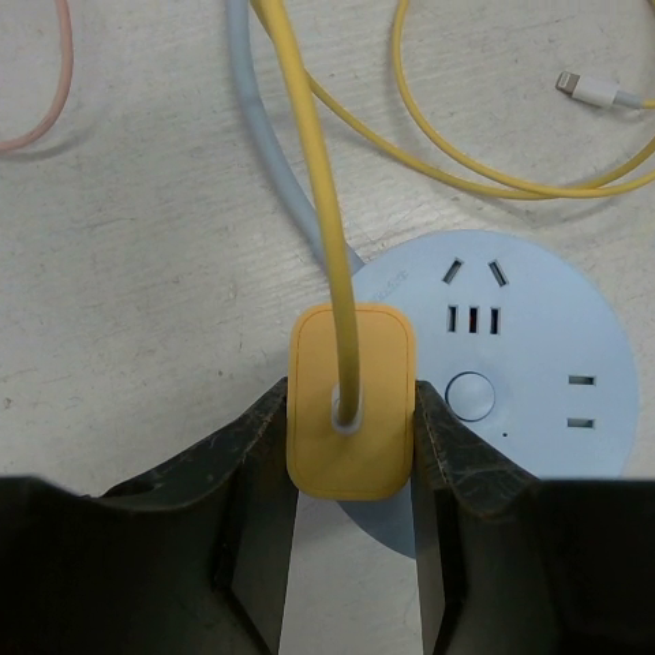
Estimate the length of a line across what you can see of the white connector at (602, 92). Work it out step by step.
True size ≈ 3.1 cm
Opposite edges: (557, 83), (641, 101)
Size in pixels = √((641 - 557)² + (101 - 83)²) = 86 px
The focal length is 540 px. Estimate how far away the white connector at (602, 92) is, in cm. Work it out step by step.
Distance = focal length · true size / size in pixels = 540 · 3.1 / 86 = 19.5 cm
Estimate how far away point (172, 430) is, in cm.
18.0
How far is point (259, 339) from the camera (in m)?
0.182
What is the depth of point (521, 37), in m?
0.191
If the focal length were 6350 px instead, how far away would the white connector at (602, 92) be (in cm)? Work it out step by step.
Distance = focal length · true size / size in pixels = 6350 · 3.1 / 86 = 228.9 cm
